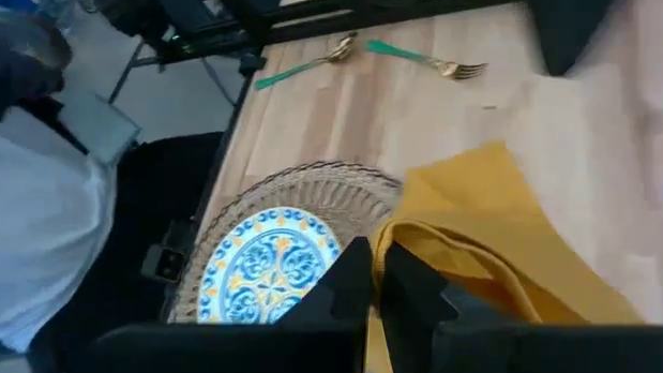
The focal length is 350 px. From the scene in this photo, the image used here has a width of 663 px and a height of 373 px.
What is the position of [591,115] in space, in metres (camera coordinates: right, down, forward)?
(0.284, -0.078, 0.371)

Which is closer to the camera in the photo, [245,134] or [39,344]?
[245,134]

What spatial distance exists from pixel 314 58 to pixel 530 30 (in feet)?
1.057

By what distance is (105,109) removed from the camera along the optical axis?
2.334 ft

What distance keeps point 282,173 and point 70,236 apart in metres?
0.465

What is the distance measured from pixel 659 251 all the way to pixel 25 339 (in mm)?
989

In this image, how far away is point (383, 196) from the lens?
1.399 feet

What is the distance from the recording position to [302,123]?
53.6cm

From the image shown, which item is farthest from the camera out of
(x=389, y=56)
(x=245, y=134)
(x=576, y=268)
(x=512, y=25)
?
(x=245, y=134)

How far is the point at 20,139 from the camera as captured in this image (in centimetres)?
63.1

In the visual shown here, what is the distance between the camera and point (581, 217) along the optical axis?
1.097ft

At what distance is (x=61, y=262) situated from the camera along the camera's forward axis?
2.152 feet

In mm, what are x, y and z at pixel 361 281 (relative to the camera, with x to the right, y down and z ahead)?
(6, 20, 73)

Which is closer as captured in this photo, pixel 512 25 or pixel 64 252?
pixel 512 25

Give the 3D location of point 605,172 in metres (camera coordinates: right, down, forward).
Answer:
(0.276, -0.015, 0.342)

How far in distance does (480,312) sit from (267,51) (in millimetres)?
666

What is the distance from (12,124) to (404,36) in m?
0.700

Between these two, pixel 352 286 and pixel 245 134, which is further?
pixel 245 134

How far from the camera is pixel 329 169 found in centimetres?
47.5

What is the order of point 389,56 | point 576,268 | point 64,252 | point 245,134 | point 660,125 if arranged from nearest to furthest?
point 576,268
point 660,125
point 389,56
point 245,134
point 64,252

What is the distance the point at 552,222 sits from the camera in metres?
0.342

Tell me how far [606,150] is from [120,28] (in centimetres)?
80.8

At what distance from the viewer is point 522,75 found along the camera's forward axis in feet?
1.390
